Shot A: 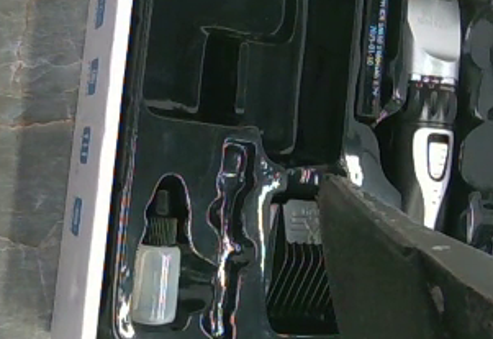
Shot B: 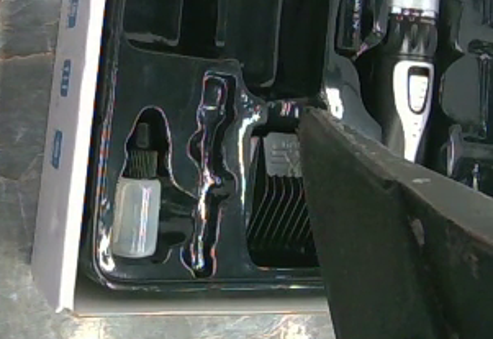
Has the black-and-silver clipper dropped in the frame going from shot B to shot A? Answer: yes
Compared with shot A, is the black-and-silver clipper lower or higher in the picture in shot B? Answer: higher
